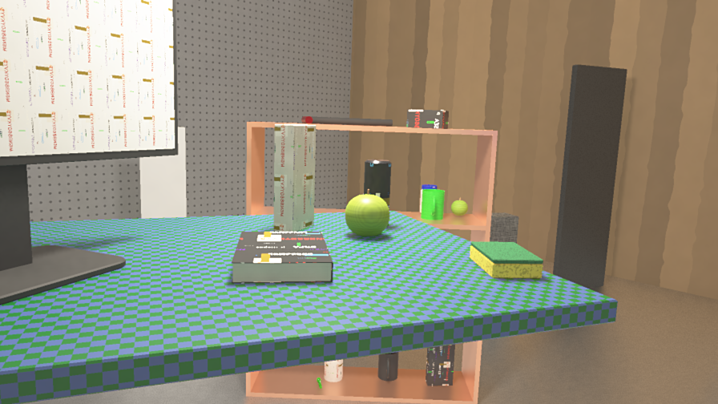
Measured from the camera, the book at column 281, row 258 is 27.2 in away.
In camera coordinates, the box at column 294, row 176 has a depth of 37.8 in.
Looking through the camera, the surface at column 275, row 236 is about 32.1 in away.
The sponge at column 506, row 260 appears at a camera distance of 28.5 in.
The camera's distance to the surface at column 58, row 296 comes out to 23.4 in.
